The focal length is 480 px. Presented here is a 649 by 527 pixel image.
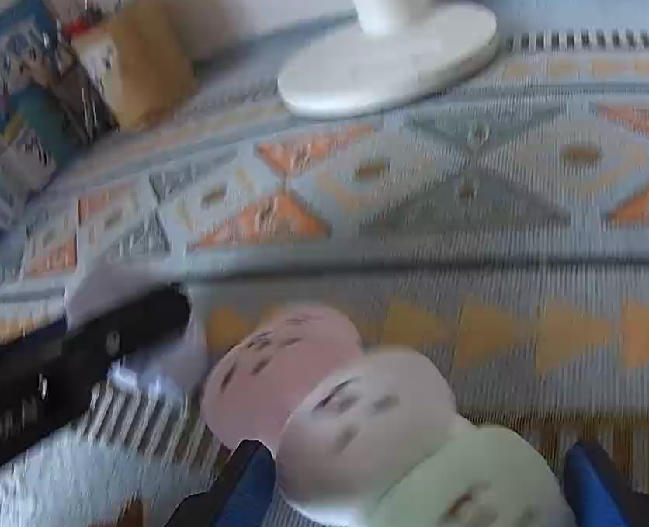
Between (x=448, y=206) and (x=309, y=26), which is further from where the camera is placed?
(x=309, y=26)

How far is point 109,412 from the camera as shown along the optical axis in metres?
0.191

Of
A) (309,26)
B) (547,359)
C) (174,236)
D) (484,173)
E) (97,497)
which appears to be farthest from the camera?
(309,26)

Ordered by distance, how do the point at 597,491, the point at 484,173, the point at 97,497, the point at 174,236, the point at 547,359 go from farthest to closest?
the point at 174,236 → the point at 484,173 → the point at 97,497 → the point at 547,359 → the point at 597,491

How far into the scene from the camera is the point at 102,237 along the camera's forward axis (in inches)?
12.16

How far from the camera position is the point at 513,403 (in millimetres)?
124

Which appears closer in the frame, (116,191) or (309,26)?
(116,191)

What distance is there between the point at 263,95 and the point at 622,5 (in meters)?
0.284

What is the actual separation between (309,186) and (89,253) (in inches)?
6.68

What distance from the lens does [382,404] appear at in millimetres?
107

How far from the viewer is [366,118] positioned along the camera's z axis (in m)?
0.268

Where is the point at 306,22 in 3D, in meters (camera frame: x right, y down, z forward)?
(-0.026, -0.227, 0.411)

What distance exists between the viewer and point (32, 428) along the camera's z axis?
98 mm

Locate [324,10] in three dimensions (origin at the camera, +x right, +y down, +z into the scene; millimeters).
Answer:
(-9, -233, 399)

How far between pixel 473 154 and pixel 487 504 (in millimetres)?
164

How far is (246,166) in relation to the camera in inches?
11.19

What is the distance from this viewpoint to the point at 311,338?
13.9cm

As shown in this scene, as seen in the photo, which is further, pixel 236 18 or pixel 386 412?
pixel 236 18

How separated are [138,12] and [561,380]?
429 mm

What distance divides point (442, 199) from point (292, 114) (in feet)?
0.508

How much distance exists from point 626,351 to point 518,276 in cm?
4.6

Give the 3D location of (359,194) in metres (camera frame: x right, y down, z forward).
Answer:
(0.016, -0.032, 0.219)

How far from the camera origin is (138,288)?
0.163 m
